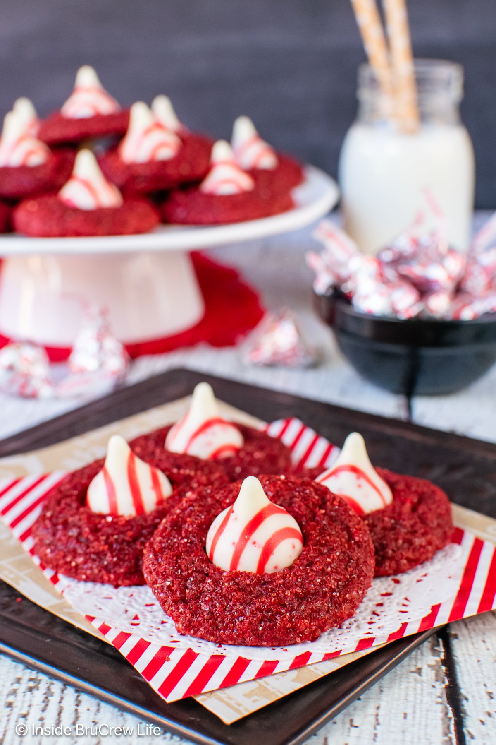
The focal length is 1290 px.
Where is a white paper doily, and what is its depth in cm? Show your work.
Location: (363, 624)
Edge pixels: (75, 609), (456, 592)
Span in pixels = √((456 − 75)² + (609 − 592)²) = 381 px
Actual span ≈ 9.7 cm
Depth = focal length × actual span ÷ span in pixels = 1290 × 9.7 ÷ 381 = 32.8 cm
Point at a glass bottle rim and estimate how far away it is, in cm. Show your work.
Location: (425, 78)
Edge pixels: (358, 81), (462, 78)
Span in pixels = √((462 − 358)² + (81 − 78)²) = 104 px
Actual span ≈ 4.3 cm
Depth = focal length × actual span ÷ span in pixels = 1290 × 4.3 ÷ 104 = 53.3 cm
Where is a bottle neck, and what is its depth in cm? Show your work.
Location: (428, 94)
Edge pixels: (358, 102), (462, 89)
Span in pixels = √((462 − 358)² + (102 − 89)²) = 105 px
Actual span ≈ 4.3 cm
Depth = focal length × actual span ÷ span in pixels = 1290 × 4.3 ÷ 105 = 52.8 cm
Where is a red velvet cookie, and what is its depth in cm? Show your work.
Location: (261, 594)
Edge pixels: (147, 581), (373, 561)
Span in pixels = √((373 − 147)² + (581 − 561)²) = 227 px
Actual span ≈ 5.6 cm
Depth = focal length × actual span ÷ span in pixels = 1290 × 5.6 ÷ 227 = 31.8 cm
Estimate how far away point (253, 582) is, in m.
0.32
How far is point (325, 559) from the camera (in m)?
0.32
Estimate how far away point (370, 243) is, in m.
0.55
